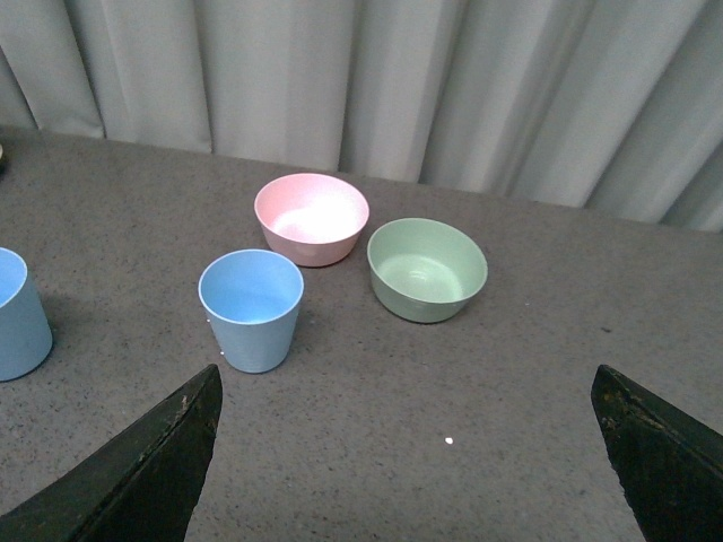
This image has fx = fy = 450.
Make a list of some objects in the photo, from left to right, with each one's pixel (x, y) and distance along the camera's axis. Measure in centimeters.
- blue plastic cup: [26, 340], 32.6 cm
- blue plastic cup: [251, 298], 38.8 cm
- pink bowl: [305, 218], 52.6 cm
- green bowl: [423, 270], 49.3 cm
- gray curtain: [615, 107], 55.0 cm

